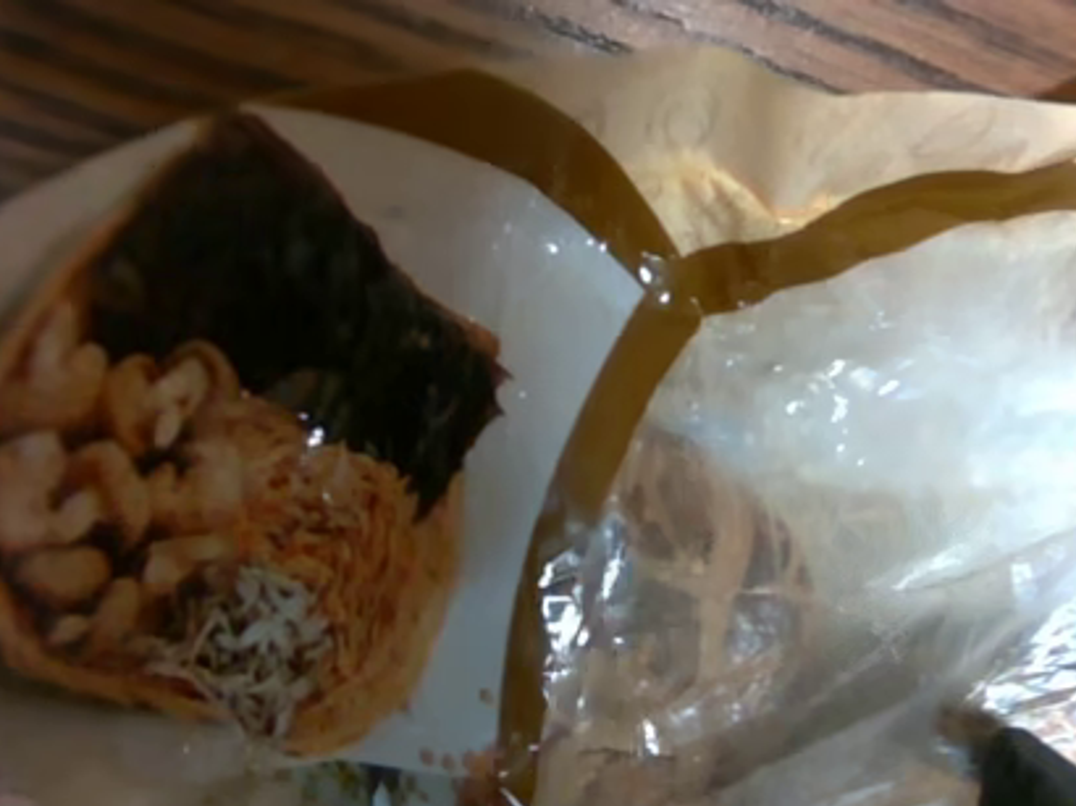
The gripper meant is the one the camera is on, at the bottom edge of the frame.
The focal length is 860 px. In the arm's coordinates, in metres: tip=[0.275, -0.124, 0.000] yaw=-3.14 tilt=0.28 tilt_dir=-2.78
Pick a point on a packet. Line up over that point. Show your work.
Packet: at (817, 447)
Where the gripper would land: (652, 776)
Offset right in the picture ~ 0.018 m
Offset up in the picture ~ 0.037 m
Picture right, in the arm's axes = (cos(yaw), sin(yaw)) = (cos(-3.14), sin(-3.14)) = (-1.000, -0.002)
Picture up, in the arm's axes = (-sin(yaw), cos(yaw)) = (0.002, -1.000)
Move = offset right * picture right + offset up * picture up = 0.018 * (-1.000, -0.002) + 0.037 * (0.002, -1.000) = (-0.018, -0.037) m
Target = tip + move = (0.275, -0.124) + (-0.018, -0.037) = (0.257, -0.161) m
Length of the move = sqrt((-0.018)**2 + (-0.037)**2) = 0.041 m
Lined up already (within 0.02 m)? 0.041 >= 0.02, so no
